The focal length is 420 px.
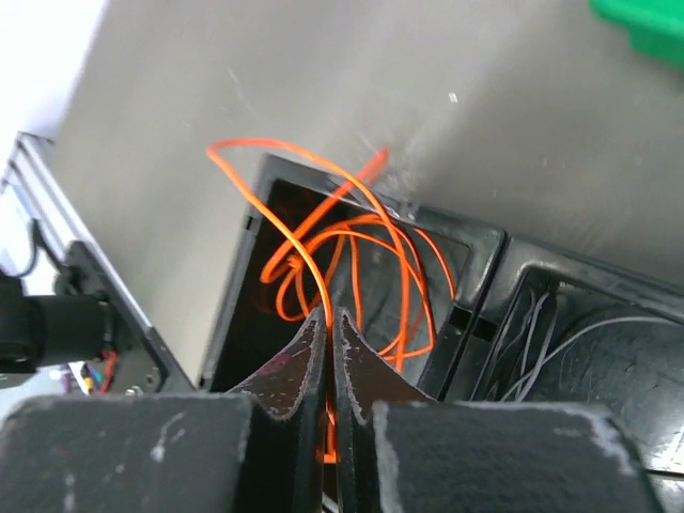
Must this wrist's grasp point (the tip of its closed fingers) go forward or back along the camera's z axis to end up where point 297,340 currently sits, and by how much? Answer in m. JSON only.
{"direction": "back", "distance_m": 0.039}

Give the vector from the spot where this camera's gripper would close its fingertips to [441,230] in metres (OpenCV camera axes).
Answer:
(0.040, -0.031, 0.005)

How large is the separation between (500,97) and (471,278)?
123 millimetres

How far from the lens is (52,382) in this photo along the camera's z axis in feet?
1.507

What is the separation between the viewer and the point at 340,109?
10.74 inches

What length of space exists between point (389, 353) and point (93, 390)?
32.9 cm

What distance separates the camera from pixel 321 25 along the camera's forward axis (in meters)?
0.283

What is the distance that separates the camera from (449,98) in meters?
0.234

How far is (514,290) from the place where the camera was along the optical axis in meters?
0.140

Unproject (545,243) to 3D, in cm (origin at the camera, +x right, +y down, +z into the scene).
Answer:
(6.7, -0.6, 13.7)

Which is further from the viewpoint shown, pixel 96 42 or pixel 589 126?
pixel 96 42

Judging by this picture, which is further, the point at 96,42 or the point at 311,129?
the point at 96,42

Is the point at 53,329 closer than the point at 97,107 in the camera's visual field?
Yes

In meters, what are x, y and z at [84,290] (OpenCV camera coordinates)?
(-0.257, 0.030, 0.415)

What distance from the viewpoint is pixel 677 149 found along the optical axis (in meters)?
0.180

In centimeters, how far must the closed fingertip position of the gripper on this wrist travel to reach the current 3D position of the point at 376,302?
10.6

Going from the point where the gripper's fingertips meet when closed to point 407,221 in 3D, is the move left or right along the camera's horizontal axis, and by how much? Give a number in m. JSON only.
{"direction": "right", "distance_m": 0.029}

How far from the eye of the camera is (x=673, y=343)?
0.578 feet

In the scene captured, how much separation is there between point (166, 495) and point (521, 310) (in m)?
0.142

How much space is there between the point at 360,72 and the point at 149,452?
0.271 m

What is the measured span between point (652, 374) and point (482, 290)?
0.101 metres

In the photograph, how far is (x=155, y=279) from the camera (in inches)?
14.59

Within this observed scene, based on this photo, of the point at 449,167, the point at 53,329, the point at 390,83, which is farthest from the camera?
the point at 53,329

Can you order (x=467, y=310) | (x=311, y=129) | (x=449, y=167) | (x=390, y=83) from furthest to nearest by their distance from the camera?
(x=311, y=129)
(x=390, y=83)
(x=449, y=167)
(x=467, y=310)

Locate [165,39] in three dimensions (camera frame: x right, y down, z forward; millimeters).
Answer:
(-160, -200, 374)

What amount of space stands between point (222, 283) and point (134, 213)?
13.7cm

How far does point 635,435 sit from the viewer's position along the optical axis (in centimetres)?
18.2
